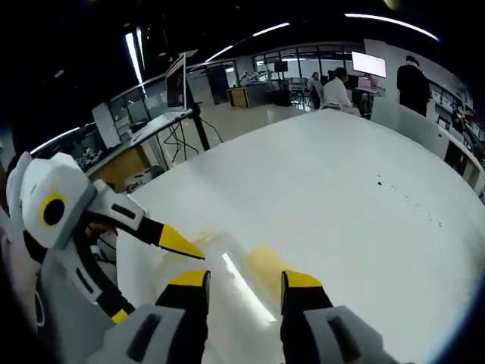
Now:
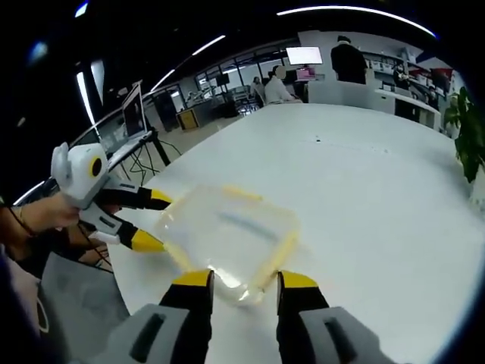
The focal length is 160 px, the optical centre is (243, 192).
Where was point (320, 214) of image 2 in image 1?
[349, 293]
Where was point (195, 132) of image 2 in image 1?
[244, 111]
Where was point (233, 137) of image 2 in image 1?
[283, 140]
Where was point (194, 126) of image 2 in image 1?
[244, 105]
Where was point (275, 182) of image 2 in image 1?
[318, 229]
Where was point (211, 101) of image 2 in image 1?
[265, 85]
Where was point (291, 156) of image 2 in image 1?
[344, 195]
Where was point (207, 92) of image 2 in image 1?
[263, 75]
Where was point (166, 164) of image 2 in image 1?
[204, 147]
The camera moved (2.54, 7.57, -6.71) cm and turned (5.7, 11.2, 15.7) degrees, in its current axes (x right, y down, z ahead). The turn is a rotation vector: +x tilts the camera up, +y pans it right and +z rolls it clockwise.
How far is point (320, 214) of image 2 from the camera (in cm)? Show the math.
Same point in image 1: (349, 293)
Lens distortion: too large to triangulate
Depth ~ 22.8 cm
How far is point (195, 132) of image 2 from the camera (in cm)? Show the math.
Same point in image 1: (244, 111)
Lens distortion: too large to triangulate
Depth ~ 384.5 cm
